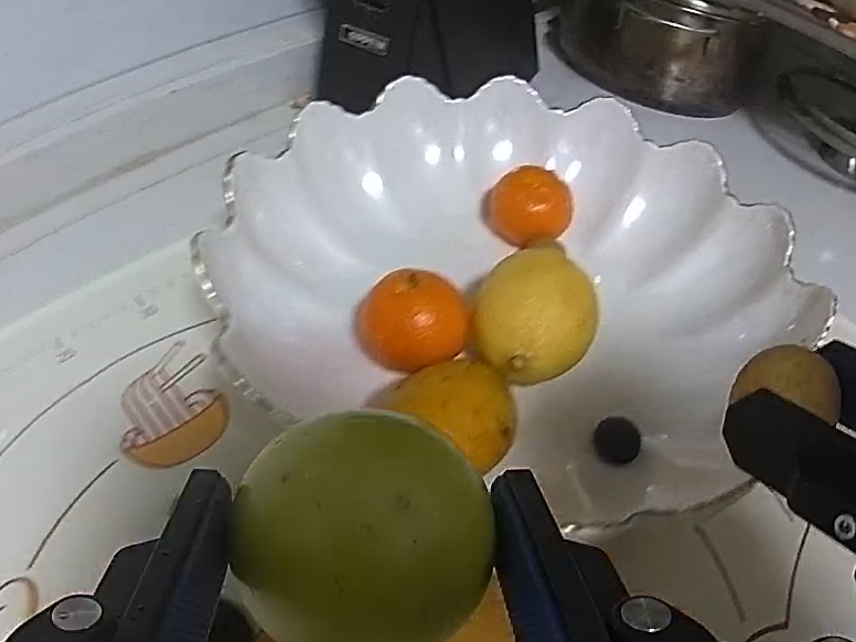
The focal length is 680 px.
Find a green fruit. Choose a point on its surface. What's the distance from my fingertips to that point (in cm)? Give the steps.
Where the fingertips would meet: at (358, 490), depth ~ 13.1 cm
Green fruit: at (364, 532), depth ~ 9.8 cm
Forward = object depth - fingertip depth = 9.8 - 13.1 = -3.3 cm
Right of the fingertips ~ 0.1 cm
Down from the fingertips ~ -0.2 cm
Straight-line distance = sqrt(forward**2 + right**2 + down**2) = sqrt((-3.3)**2 + 0.1**2 + (-0.2)**2) = 3.3 cm
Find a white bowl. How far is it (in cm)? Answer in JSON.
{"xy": [370, 194], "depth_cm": 37.1}
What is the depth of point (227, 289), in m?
0.274
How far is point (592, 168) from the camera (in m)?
0.374
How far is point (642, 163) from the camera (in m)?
0.361
